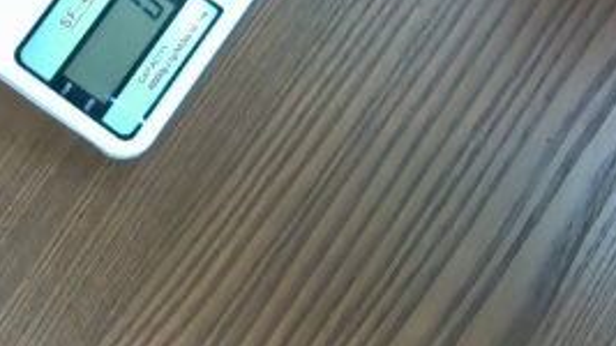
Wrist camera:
Let me know how far beyond pixel x=153, y=284 pixel x=494, y=132 sits along the viewing direction. [millimetres] 54
Estimate depth: pixel x=171, y=236. [millimetres] 298
Depth check: is pixel x=425, y=146 in front of pixel x=31, y=277 from the camera's point of view? Nope
